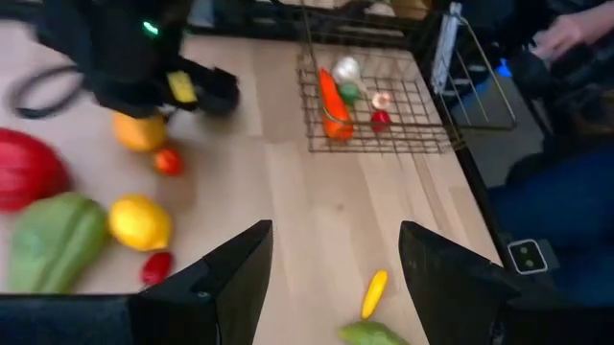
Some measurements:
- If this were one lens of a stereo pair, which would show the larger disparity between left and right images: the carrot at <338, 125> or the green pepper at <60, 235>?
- the green pepper
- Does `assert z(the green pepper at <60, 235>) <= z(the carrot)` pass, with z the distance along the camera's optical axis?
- yes
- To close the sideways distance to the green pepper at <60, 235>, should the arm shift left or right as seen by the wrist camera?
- left
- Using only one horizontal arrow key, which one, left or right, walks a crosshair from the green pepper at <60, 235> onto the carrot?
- right
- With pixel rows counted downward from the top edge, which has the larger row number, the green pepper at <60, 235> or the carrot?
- the green pepper
